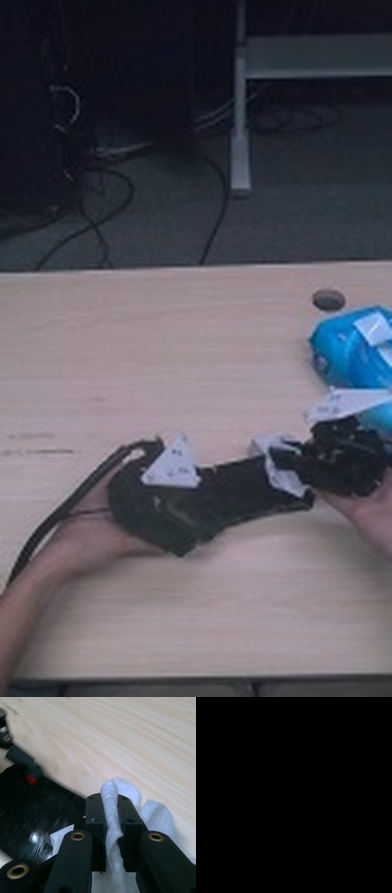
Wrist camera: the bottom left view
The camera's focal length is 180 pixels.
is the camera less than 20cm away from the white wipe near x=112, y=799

Yes.

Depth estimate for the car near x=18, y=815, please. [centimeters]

About 13.4cm.

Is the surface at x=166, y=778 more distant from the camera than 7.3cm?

Yes.

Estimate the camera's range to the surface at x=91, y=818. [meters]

Estimated at 0.079m.

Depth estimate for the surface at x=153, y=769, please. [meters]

0.189m or so.

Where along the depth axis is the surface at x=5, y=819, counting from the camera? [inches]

5.3in, roughly.

